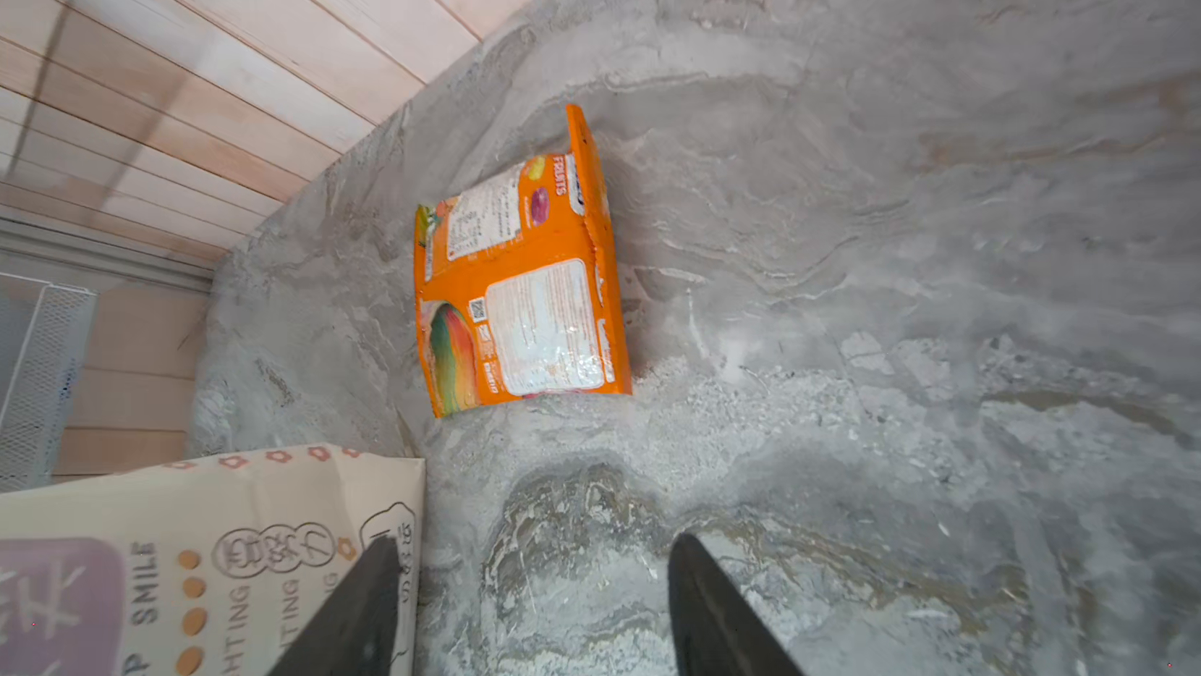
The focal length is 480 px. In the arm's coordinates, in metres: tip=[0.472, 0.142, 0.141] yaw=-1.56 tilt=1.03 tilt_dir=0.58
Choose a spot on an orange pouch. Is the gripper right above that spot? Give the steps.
Orange pouch: pixel (519, 307)
Going straight down, the gripper lands at: (759, 522)
Gap right in the picture ~ -0.096 m
Gap up in the picture ~ 0.090 m
Picture right, in the arm's axes = (cos(yaw), sin(yaw)) = (cos(-1.56), sin(-1.56)) = (0.011, -1.000)
Picture up, in the arm's axes = (-sin(yaw), cos(yaw)) = (1.000, 0.011)
Move = gap right * picture right + gap up * picture up = -0.096 * (0.011, -1.000) + 0.090 * (1.000, 0.011) = (0.089, 0.097) m
Goal = tip + move = (0.472, 0.142) + (0.089, 0.097) = (0.561, 0.239) m
Length of the move = sqrt(0.089**2 + 0.097**2) = 0.132 m
Lined up (within 0.02 m)? 0.132 >= 0.02, so no
